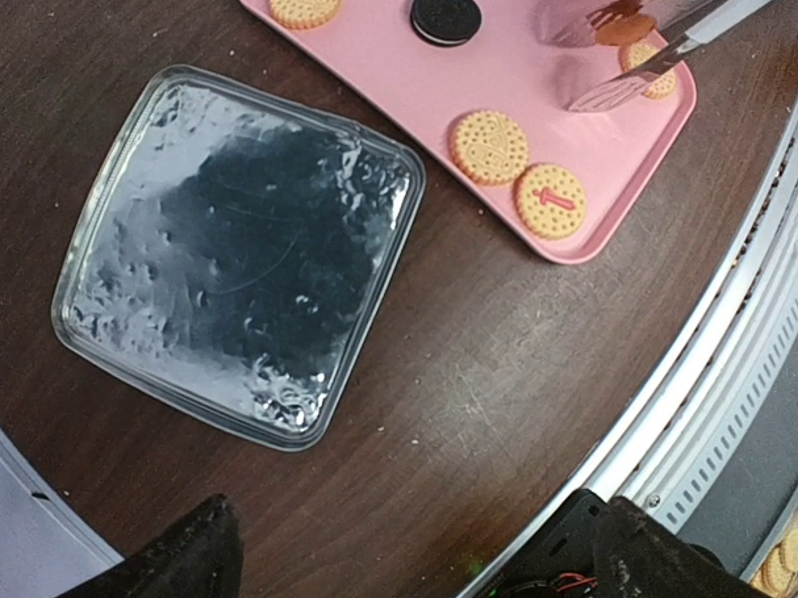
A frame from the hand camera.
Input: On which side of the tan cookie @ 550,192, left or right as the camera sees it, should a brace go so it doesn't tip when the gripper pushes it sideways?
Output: right
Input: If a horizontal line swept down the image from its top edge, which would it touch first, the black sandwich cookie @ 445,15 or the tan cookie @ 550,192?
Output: the black sandwich cookie
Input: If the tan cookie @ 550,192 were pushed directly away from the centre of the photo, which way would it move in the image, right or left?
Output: right
